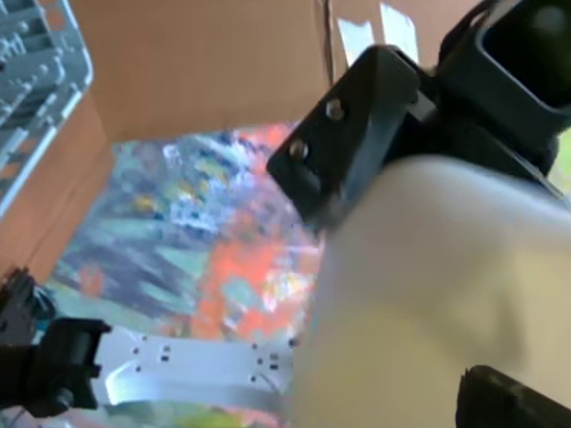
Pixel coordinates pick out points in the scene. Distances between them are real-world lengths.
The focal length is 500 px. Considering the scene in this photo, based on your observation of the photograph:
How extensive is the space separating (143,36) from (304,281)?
58.6cm

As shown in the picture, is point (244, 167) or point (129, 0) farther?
point (244, 167)

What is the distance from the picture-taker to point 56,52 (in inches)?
25.14

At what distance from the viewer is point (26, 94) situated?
615 mm

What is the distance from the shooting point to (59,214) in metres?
0.716

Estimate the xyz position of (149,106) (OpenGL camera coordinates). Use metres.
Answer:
(-0.245, 0.194, -0.874)

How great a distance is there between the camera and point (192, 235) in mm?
1031

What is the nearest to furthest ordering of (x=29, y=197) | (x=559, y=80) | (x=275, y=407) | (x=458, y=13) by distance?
1. (x=559, y=80)
2. (x=275, y=407)
3. (x=29, y=197)
4. (x=458, y=13)

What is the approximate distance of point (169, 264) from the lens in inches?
42.37

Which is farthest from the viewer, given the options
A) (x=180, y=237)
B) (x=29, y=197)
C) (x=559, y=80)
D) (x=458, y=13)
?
(x=180, y=237)

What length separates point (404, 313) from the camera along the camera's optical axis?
13.6cm

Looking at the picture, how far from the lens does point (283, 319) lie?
3.742 feet

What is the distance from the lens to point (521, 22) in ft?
0.573

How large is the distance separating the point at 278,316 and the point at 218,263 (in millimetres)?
191

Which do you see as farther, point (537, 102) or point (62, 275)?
point (62, 275)

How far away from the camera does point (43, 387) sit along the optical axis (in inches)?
16.89

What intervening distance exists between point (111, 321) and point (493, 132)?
3.722ft

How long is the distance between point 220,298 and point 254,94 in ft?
1.586

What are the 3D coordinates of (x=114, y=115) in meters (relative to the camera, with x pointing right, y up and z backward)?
(-0.316, 0.181, -0.886)

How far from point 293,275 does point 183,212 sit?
270 millimetres

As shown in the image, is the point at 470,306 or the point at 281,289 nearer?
the point at 470,306

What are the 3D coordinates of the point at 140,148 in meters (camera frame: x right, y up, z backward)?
(-0.276, 0.125, -0.920)

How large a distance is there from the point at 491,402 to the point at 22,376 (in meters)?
0.469
